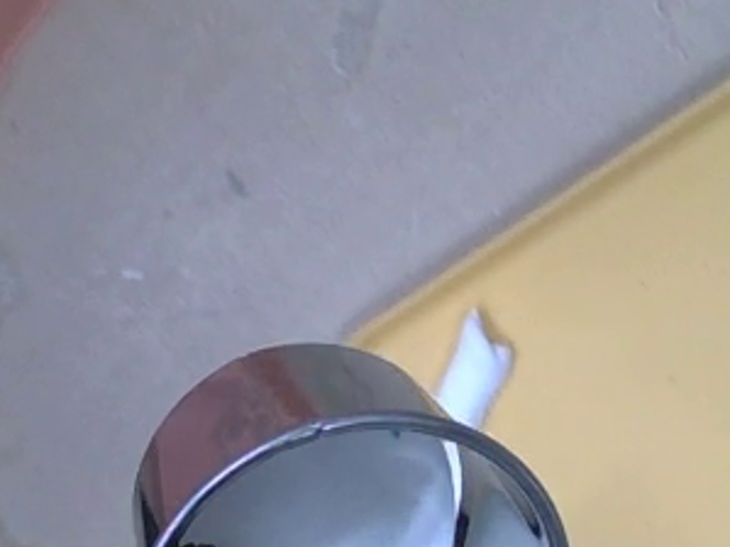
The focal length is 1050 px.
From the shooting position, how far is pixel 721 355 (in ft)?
1.090

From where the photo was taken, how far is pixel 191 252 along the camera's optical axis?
378 millimetres

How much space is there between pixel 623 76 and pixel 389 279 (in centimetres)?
9.5

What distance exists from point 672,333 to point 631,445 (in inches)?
1.47

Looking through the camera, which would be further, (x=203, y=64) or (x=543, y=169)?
(x=203, y=64)

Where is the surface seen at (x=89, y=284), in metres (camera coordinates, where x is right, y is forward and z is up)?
(-0.105, 0.390, -0.004)

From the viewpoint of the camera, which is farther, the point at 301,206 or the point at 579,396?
the point at 301,206

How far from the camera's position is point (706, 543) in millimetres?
336

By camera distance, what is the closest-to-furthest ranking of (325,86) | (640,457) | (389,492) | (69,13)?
(389,492)
(640,457)
(325,86)
(69,13)

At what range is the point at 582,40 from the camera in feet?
1.117

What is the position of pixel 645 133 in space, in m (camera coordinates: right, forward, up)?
(0.083, 0.337, 0.041)

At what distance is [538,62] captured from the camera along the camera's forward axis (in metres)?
0.344

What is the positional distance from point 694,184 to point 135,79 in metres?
0.192

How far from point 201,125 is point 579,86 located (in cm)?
12.8

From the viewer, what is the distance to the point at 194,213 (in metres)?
0.377

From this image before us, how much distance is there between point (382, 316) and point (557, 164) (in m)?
0.073

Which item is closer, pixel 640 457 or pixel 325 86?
pixel 640 457

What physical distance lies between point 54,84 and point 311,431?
298 mm

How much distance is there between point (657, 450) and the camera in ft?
1.109

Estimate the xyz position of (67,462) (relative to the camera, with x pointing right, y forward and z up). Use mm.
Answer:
(-117, 397, -74)

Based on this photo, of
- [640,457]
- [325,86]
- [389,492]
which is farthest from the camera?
[325,86]

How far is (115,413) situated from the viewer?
0.390 meters

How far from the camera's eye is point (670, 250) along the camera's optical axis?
33.5 cm
